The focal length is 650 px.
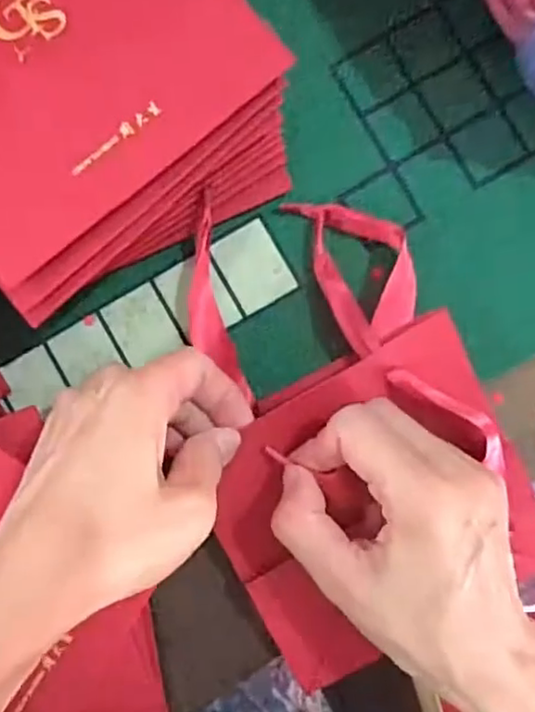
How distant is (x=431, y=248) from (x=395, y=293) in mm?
35

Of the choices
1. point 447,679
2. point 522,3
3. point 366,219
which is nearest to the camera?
point 447,679

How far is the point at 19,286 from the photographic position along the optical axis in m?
0.251

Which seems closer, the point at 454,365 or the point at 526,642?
the point at 526,642

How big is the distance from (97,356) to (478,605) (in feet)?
0.661

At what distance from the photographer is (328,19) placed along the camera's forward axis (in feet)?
1.111

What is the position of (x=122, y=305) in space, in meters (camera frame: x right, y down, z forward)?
(-0.073, -0.025, 0.323)

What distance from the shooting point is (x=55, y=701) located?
259 mm

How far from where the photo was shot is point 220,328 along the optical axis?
0.316 meters

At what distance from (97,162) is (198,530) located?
0.485ft

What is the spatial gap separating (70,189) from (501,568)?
224 mm

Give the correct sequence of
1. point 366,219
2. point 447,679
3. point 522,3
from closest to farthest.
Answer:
1. point 447,679
2. point 522,3
3. point 366,219

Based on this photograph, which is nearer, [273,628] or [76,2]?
[76,2]

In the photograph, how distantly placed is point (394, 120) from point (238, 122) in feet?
0.324

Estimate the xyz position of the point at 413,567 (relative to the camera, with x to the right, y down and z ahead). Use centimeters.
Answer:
(5.3, 7.9, 24.4)

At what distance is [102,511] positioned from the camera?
207 millimetres

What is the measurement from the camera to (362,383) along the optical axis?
0.301 meters

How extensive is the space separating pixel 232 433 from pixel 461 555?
0.332 ft

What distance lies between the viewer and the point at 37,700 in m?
0.259

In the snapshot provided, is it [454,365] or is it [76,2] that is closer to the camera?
[76,2]

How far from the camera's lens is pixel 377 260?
326 millimetres

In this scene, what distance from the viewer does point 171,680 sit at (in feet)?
1.018

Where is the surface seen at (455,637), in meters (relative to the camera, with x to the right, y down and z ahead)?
(0.069, 0.106, 0.244)
